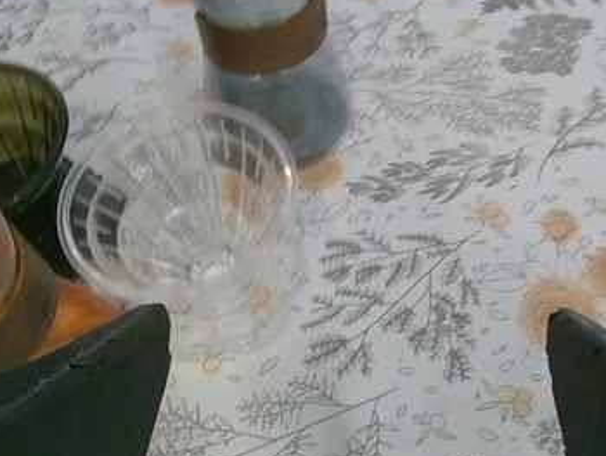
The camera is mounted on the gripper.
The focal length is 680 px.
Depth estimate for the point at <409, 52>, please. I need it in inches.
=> roughly 18 in
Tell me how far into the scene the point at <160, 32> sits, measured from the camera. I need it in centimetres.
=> roughly 49 cm
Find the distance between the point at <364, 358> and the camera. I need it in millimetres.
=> roughly 339 mm
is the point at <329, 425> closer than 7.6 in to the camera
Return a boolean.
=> false
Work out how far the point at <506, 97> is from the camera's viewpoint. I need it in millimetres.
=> roughly 419 mm
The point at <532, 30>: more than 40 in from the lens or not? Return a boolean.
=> false
